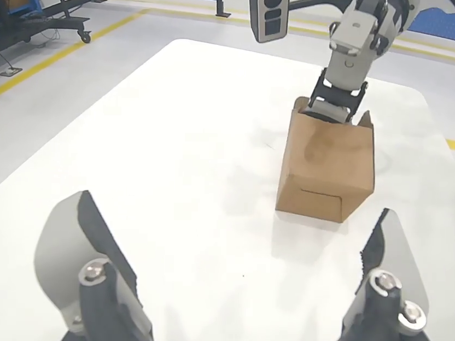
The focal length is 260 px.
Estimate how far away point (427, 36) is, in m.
2.567
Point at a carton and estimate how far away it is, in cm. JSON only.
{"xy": [327, 167], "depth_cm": 25.2}
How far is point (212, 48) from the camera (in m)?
0.610
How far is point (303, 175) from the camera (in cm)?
24.8
